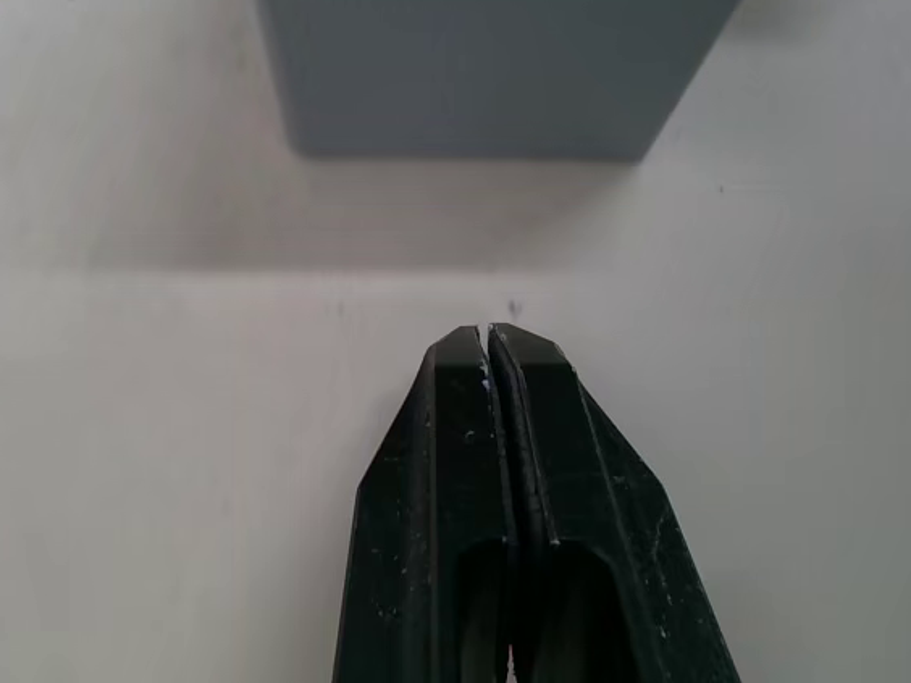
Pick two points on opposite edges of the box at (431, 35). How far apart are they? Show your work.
Physical span: about 6.8 cm
Endpoints: (265, 35), (717, 35)
Span in pixels = 717 - 265 = 452 px
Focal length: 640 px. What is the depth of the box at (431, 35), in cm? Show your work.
Distance = focal length * physical span / span in pixels = 640 * 6.8 / 452 = 9.6 cm
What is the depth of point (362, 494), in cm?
6.3
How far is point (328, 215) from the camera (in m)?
0.12
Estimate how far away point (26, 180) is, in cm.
11.1
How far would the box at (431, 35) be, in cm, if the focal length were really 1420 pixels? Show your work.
Distance = focal length * physical span / span in pixels = 1420 * 6.8 / 452 = 21.4 cm
